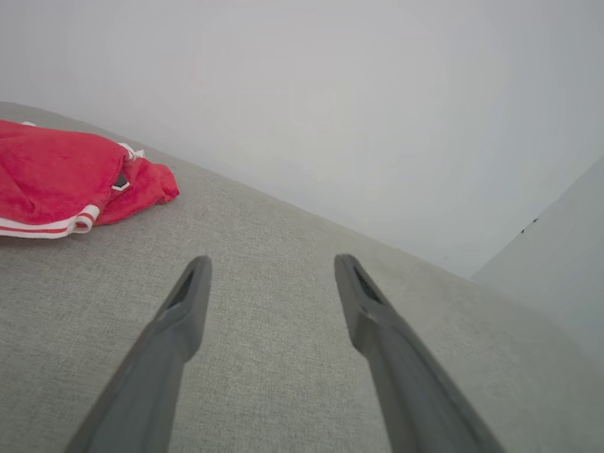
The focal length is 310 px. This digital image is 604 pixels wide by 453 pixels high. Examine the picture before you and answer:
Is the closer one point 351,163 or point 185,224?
point 185,224

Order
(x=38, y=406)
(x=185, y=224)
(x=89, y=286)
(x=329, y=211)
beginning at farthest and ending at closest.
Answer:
(x=329, y=211) → (x=185, y=224) → (x=89, y=286) → (x=38, y=406)

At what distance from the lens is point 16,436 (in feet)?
0.455

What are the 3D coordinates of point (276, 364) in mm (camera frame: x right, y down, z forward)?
(-20, 104, 234)

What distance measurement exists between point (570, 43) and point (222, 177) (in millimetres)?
633

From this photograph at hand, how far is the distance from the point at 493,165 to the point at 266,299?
60.7cm

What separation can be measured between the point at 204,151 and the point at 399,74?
372 millimetres

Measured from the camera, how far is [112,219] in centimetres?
25.6

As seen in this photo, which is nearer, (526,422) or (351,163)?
(526,422)

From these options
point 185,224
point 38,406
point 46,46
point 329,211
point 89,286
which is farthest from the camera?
point 329,211

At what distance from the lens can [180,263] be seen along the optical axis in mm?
264

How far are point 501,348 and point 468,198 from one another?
37.9cm

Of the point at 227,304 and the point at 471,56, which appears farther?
the point at 471,56

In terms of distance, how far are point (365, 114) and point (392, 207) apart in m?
0.222

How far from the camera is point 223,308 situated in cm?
24.9

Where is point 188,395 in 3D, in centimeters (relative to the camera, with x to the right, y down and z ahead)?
(-7.1, 10.6, 19.0)

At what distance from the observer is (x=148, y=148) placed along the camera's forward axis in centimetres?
41.6

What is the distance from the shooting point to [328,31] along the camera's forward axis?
0.482m

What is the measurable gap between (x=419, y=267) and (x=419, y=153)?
0.824 feet

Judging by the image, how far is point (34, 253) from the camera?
0.684 ft

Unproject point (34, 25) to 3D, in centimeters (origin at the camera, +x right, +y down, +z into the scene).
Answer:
(-42.0, -31.7, 42.5)

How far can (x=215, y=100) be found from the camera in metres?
0.524

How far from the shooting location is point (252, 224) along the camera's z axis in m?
0.366
